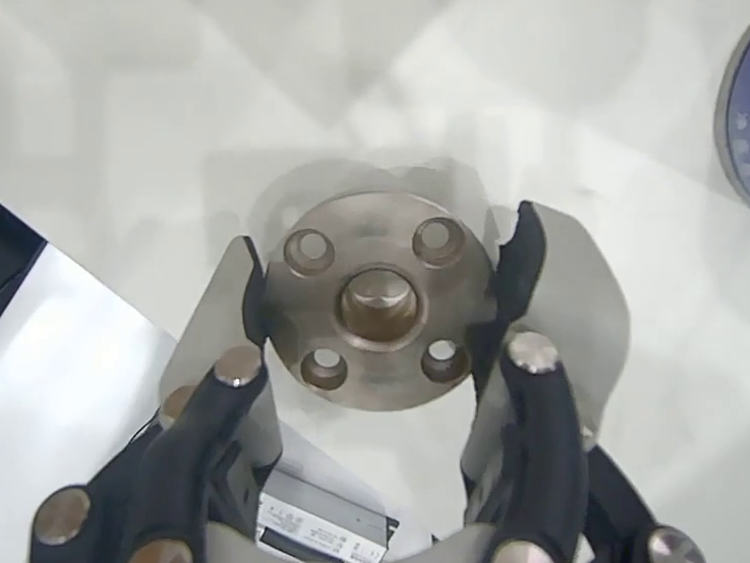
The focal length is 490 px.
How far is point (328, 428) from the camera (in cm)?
14.9
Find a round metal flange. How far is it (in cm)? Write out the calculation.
Pixel: (378, 306)
Opposite edges: (379, 191), (379, 409)
Span in pixels = 409 - 191 = 218 px
Physical span ≈ 5.2 cm
Distance = focal length * physical span / span in pixels = 490 * 5.2 / 218 = 11.7 cm
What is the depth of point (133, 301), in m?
0.14
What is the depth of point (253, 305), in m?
0.11
